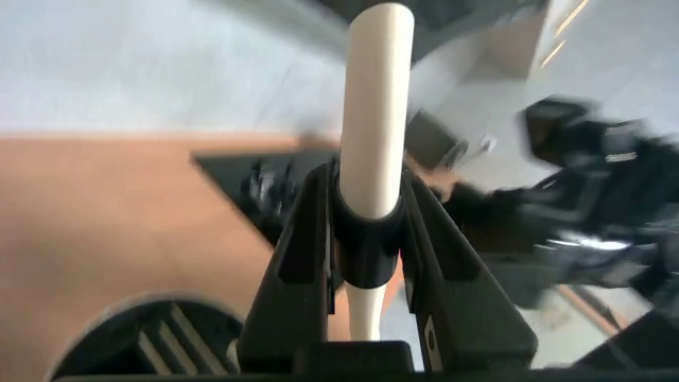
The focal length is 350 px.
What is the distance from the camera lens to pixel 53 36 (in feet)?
1.54

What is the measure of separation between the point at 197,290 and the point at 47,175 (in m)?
0.27

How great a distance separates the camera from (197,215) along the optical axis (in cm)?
60.2

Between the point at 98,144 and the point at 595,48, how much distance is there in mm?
2065

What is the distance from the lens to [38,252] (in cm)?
39.2

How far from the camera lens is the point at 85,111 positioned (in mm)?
581

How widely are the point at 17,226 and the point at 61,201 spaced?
0.220ft

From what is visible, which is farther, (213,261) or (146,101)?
(146,101)

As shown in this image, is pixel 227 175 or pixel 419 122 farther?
pixel 419 122

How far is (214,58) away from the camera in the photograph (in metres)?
0.73

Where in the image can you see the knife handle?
[373, 126]

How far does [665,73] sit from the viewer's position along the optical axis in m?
1.50

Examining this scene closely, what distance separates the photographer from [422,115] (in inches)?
70.12

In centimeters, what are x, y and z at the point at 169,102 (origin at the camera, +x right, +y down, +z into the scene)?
(-36.1, -19.4, 72.2)

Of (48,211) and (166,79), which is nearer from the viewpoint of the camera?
(48,211)

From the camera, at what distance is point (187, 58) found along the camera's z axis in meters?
0.68

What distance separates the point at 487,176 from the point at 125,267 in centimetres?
189.5

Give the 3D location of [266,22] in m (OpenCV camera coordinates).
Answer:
(-0.160, -0.379, 0.755)
